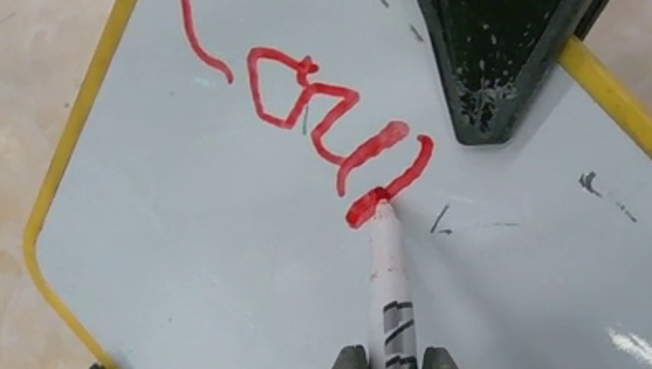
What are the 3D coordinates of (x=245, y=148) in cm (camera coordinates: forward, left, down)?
(21.1, 2.2, -1.0)

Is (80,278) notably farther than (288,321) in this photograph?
Yes

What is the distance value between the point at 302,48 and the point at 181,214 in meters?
0.074

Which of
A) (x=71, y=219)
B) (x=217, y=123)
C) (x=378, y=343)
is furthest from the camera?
(x=71, y=219)

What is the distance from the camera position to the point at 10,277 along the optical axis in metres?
0.321

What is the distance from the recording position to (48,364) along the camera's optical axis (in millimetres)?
310

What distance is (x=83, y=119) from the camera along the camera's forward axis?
0.247 meters

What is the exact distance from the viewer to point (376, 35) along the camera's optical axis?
0.177 metres

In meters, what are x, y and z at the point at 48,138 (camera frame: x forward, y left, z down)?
(0.336, 0.120, -0.019)

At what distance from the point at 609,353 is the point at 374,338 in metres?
0.061

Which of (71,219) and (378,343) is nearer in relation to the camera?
(378,343)

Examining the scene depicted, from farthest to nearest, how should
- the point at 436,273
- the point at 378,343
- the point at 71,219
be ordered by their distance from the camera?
the point at 71,219 > the point at 436,273 > the point at 378,343

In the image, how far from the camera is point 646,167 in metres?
0.146

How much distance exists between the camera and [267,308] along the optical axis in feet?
0.739

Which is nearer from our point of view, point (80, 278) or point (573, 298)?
point (573, 298)

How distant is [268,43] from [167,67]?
38mm

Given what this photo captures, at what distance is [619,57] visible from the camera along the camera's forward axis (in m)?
0.339

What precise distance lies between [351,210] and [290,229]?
0.076 ft

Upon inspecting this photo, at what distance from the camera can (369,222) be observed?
194 mm

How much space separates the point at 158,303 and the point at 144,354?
0.027 metres

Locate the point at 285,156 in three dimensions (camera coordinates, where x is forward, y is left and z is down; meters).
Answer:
(0.204, 0.010, -0.007)

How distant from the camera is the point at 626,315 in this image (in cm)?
15.6

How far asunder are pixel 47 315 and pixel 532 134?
23.6cm
